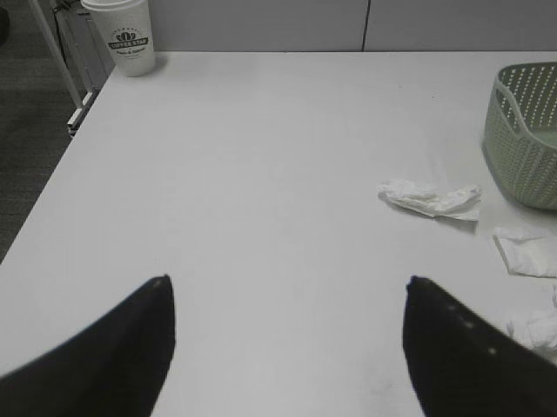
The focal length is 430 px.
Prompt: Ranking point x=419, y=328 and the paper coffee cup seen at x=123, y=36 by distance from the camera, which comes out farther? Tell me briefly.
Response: That would be the paper coffee cup seen at x=123, y=36.

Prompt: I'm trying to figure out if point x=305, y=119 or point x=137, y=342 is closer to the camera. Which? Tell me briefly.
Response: Point x=137, y=342 is in front.

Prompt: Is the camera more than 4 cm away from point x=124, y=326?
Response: yes

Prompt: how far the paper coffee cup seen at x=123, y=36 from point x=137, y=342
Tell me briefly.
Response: Somewhere around 58.3 cm.

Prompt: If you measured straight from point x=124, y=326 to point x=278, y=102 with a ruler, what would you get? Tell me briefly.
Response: It's about 52.8 cm.

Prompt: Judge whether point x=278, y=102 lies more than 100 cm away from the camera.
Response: no

